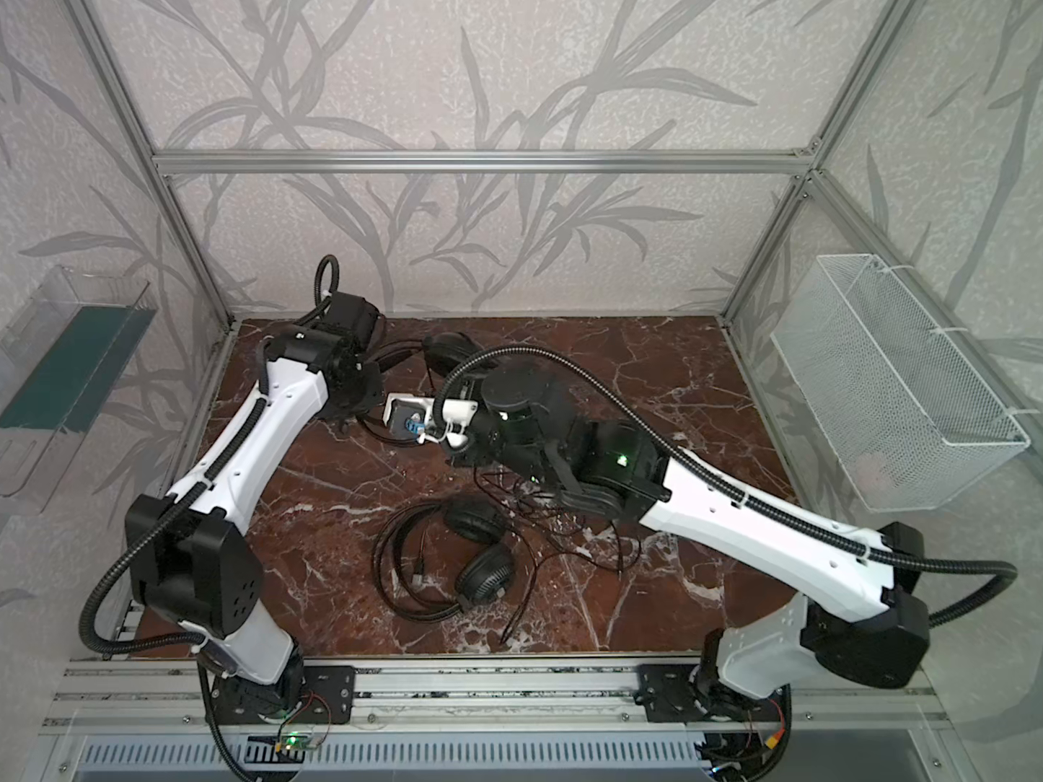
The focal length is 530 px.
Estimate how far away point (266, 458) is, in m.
0.500
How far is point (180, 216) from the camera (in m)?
1.032
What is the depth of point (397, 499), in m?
0.953
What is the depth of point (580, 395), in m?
1.092
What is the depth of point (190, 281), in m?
1.138
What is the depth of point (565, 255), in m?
1.160
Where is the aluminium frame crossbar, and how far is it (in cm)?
(169, 164), 95.6 cm
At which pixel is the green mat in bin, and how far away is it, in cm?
(84, 363), 66.5 cm
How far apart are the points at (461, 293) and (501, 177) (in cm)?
29.9
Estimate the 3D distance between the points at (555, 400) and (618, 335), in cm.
83.7
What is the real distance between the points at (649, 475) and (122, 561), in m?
0.420
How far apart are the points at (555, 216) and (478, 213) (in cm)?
15.8
